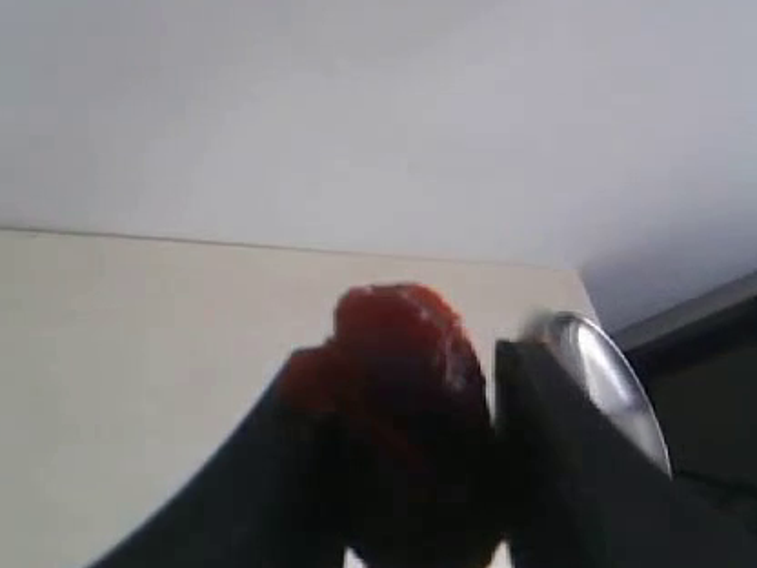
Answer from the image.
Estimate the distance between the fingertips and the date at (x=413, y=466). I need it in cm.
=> 1.6 centimetres
